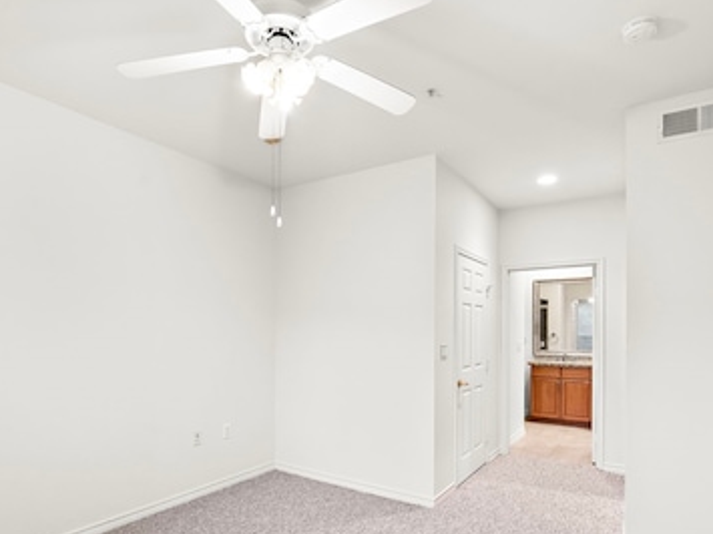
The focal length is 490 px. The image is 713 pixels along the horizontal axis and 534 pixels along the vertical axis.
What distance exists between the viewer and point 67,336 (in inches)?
115

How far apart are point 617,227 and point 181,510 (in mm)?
4522

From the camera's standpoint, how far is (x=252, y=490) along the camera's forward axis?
146 inches

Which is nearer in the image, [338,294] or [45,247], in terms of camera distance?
[45,247]

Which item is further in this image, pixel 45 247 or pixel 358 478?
pixel 358 478

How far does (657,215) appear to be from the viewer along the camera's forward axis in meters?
2.83

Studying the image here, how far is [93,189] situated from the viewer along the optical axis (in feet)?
10.4

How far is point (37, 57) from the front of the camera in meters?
2.54

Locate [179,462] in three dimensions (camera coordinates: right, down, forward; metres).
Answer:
(-1.33, 1.48, 3.45)

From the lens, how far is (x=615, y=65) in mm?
2590

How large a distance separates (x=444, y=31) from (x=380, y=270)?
6.37 feet

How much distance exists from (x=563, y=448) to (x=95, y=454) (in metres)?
4.71

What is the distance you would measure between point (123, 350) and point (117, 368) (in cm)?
13

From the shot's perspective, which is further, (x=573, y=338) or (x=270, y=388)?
(x=573, y=338)

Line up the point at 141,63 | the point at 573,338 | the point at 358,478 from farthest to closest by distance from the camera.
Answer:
the point at 573,338
the point at 358,478
the point at 141,63

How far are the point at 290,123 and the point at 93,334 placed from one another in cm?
184

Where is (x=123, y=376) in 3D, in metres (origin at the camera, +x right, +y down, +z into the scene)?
(-1.57, 0.76, 3.18)

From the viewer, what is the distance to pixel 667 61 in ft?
8.39

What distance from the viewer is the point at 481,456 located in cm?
439

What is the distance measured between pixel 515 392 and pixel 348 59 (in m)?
4.28

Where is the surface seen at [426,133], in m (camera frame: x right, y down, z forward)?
(0.47, -0.86, 3.42)

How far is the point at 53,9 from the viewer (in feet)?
7.18

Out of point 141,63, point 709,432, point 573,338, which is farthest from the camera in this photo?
point 573,338
